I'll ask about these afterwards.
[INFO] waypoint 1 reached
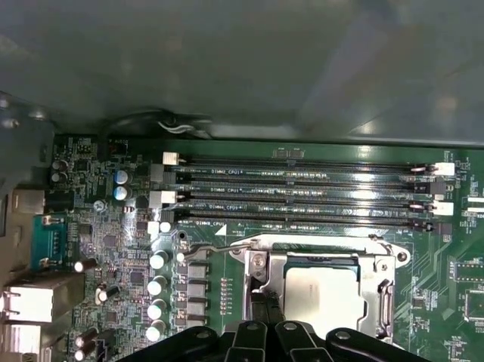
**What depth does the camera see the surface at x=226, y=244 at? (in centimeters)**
17.3cm

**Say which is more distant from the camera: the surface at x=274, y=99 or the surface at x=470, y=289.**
the surface at x=470, y=289

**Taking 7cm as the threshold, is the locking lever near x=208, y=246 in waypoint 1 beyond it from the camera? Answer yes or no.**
yes

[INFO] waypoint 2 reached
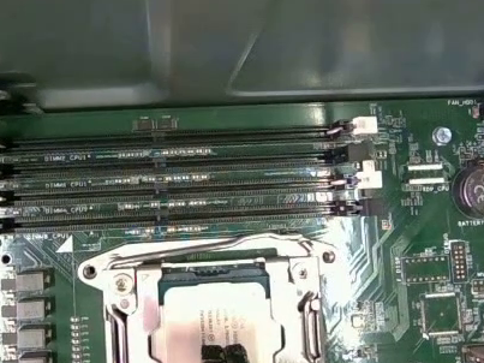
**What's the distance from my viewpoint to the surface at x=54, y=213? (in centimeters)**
17.7cm

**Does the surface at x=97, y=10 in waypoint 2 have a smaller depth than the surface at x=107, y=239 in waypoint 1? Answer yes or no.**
yes

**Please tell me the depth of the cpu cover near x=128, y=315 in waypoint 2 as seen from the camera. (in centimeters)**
17.6cm

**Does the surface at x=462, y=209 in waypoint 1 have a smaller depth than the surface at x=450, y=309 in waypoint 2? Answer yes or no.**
yes

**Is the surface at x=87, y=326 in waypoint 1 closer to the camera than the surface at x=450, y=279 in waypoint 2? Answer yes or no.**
yes

